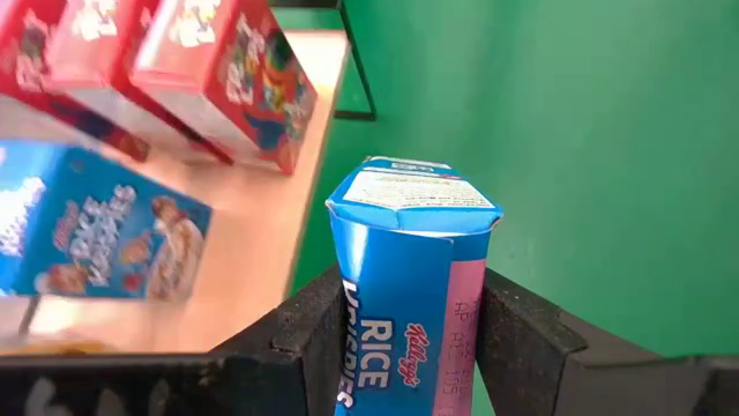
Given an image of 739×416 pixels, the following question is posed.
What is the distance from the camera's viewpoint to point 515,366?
0.07 metres

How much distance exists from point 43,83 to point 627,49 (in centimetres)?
54.7

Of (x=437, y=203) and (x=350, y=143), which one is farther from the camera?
(x=350, y=143)

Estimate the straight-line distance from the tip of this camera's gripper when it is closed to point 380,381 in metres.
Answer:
0.03

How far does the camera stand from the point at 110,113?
21.8cm

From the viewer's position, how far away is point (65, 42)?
186 millimetres

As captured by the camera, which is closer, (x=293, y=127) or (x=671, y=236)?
(x=293, y=127)

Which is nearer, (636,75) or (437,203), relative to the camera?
(437,203)

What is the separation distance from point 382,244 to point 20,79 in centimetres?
26.2

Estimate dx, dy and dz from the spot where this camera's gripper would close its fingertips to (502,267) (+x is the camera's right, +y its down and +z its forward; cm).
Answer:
(12.4, 3.8, 27.4)

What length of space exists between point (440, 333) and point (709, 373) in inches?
2.10

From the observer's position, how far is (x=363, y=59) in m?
0.48

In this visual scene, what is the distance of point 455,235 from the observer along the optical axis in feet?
0.27

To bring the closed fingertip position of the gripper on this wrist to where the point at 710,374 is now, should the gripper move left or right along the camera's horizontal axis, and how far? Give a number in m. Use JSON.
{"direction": "right", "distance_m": 0.022}

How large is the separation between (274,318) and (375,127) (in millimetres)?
400

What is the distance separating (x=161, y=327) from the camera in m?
0.27

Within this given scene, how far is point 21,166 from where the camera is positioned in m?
0.17

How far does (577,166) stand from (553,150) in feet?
0.10

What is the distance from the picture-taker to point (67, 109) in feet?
0.80

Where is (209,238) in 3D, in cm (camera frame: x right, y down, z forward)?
(-12.4, 2.0, 28.3)

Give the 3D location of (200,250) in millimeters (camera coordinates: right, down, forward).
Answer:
(-129, 29, 279)

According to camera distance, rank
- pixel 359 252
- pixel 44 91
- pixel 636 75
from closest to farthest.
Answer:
pixel 359 252 < pixel 44 91 < pixel 636 75

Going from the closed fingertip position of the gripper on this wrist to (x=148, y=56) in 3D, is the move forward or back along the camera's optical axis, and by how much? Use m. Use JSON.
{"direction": "forward", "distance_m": 0.070}

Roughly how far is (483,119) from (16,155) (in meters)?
0.40

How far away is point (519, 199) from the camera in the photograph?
0.40 m

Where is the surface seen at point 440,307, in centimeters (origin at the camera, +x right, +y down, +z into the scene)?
(1.5, 2.1, 8.3)

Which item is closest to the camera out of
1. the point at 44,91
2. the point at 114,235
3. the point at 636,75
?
the point at 114,235
